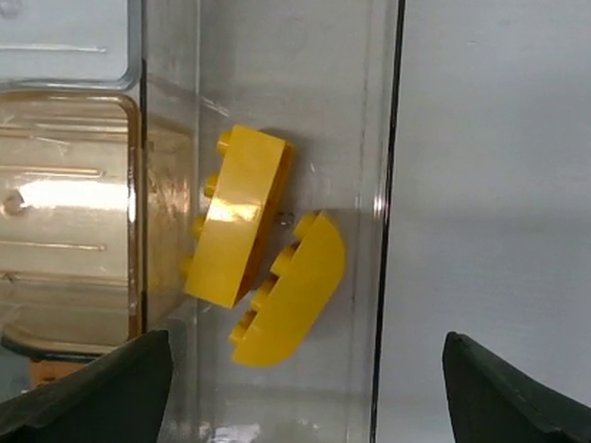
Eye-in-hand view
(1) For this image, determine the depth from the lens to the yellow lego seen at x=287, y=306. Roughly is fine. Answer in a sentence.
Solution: In this image, the depth of the yellow lego seen at x=287, y=306 is roughly 0.20 m.
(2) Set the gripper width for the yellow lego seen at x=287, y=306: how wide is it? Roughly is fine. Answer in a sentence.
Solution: Side to side, the width of the yellow lego seen at x=287, y=306 is about 0.02 m.
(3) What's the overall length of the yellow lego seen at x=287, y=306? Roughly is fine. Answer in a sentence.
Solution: The maximum extent of the yellow lego seen at x=287, y=306 is roughly 0.06 m.
